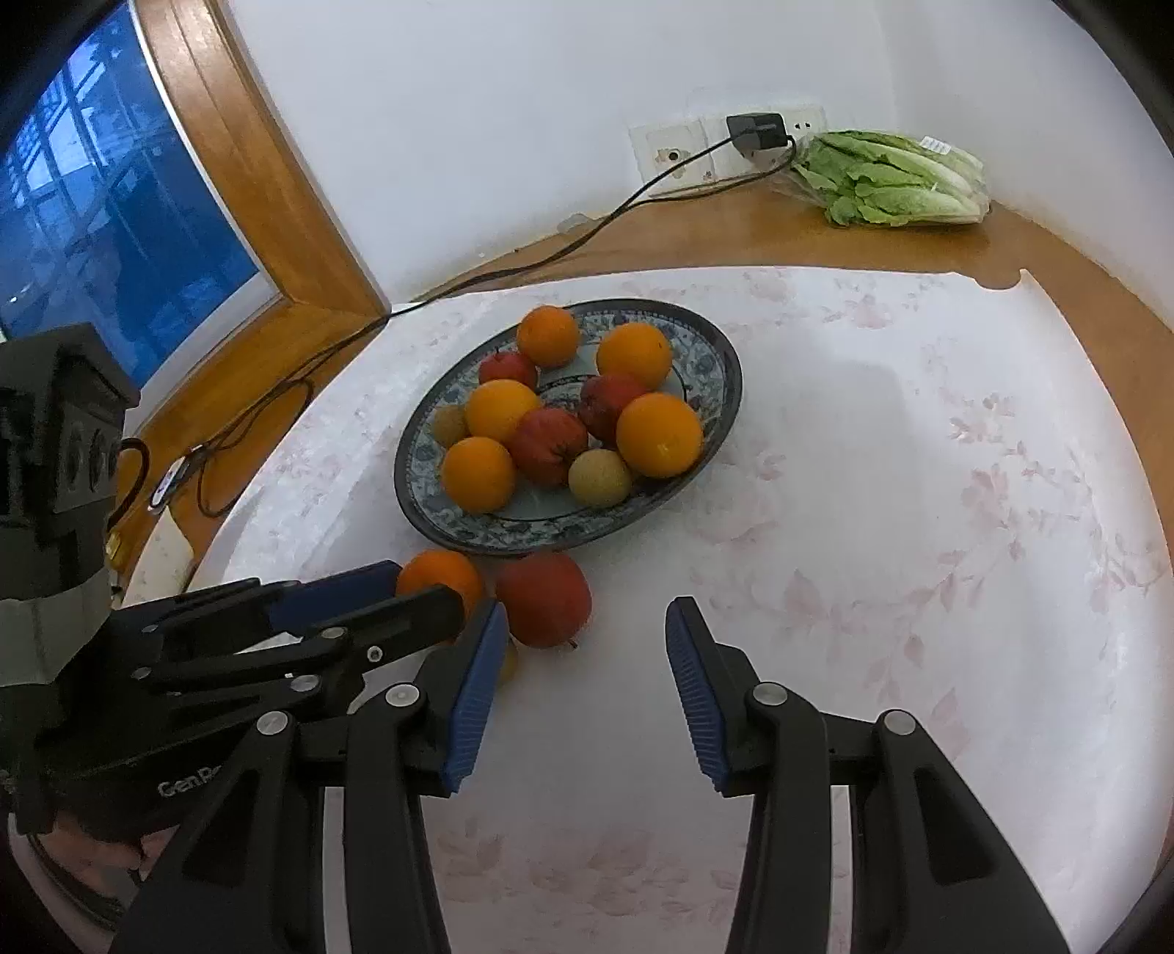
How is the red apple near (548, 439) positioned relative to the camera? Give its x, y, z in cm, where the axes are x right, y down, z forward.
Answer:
(-1.5, -2.1, 17.6)
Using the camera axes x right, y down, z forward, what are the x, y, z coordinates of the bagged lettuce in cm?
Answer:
(24.6, -27.9, 27.0)
